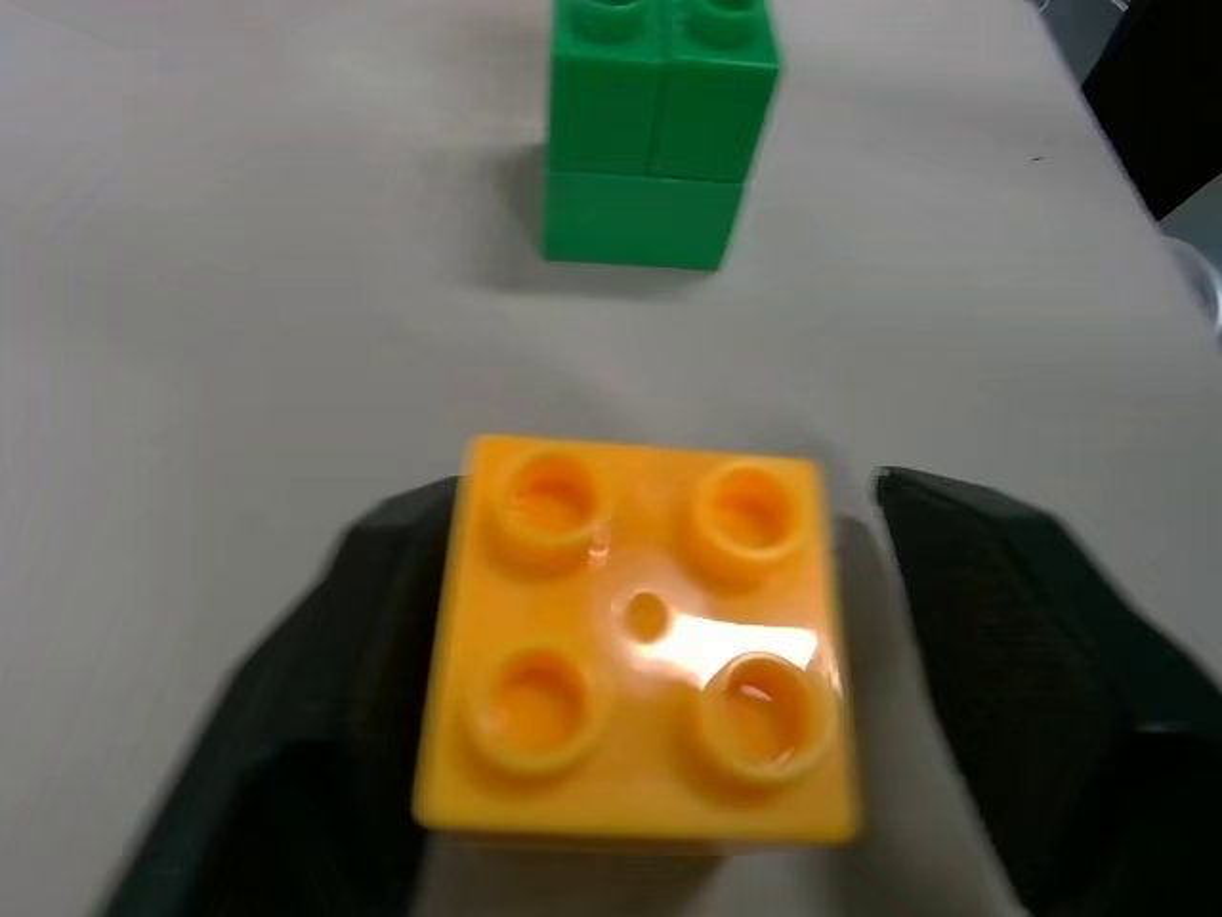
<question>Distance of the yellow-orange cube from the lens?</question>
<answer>roughly 69 millimeters</answer>
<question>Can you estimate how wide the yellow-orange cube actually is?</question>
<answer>roughly 37 millimeters</answer>
